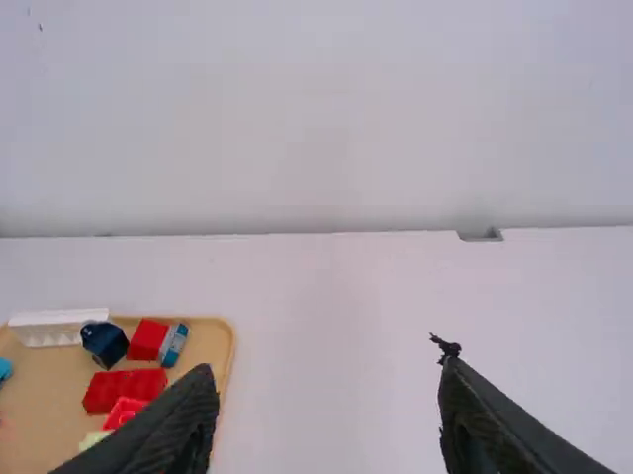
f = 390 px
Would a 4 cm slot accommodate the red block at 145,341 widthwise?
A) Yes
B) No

A) Yes

